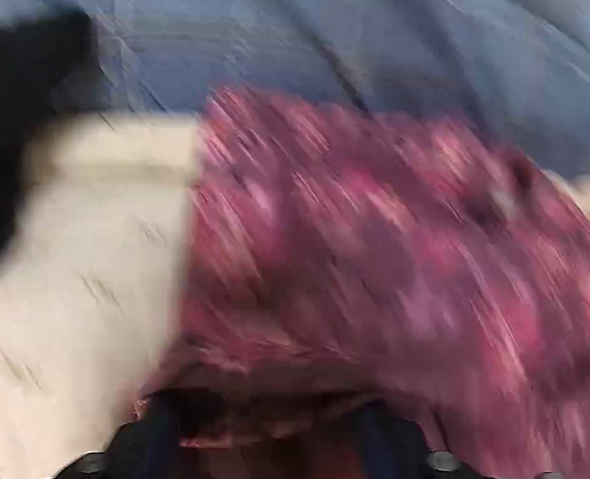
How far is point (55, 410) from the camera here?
0.14 meters

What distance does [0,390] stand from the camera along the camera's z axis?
0.14 meters

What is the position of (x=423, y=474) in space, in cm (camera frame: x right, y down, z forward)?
(3.0, 5.1, 7.3)

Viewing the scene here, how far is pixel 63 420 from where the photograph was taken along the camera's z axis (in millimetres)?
138

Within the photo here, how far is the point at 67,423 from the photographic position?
13.8 cm

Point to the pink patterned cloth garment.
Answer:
(387,246)

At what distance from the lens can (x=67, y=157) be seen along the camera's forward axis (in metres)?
0.20

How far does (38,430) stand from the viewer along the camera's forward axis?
132 millimetres

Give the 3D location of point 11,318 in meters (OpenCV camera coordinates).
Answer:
(-0.138, 0.036, 0.152)

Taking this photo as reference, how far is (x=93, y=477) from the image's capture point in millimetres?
63

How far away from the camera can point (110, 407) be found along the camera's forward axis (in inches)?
5.88
